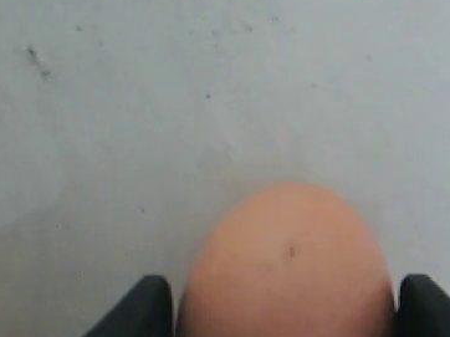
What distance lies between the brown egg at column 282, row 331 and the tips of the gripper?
About 1.5cm.
